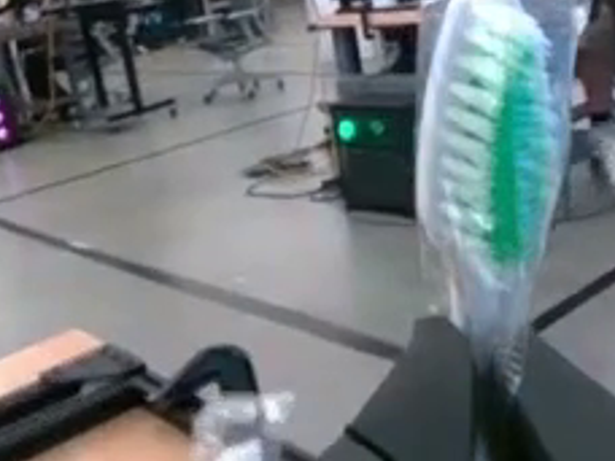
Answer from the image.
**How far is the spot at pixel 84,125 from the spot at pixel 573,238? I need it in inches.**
approx 173.2 inches

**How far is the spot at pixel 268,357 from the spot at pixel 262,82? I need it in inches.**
approx 168.6 inches

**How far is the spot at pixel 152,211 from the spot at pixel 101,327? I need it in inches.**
approx 52.5 inches

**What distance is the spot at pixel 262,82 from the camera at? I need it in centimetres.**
Approximately 663.1 centimetres.

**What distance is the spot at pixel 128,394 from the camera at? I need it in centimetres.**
Its depth is about 65.9 centimetres.

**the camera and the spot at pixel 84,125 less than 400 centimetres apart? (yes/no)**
no

